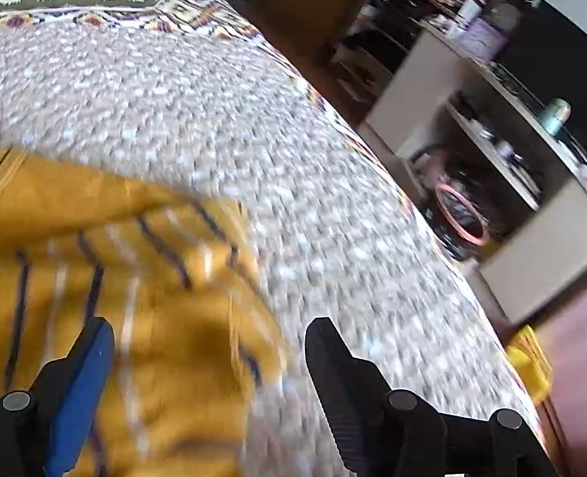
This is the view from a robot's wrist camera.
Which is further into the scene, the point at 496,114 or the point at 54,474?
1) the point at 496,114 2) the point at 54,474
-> 1) the point at 496,114
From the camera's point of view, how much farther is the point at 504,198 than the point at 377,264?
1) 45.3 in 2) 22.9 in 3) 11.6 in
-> 1) 45.3 in
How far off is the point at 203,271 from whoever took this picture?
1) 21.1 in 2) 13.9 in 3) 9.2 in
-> 3) 9.2 in
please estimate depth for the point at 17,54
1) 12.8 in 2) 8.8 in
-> 1) 12.8 in
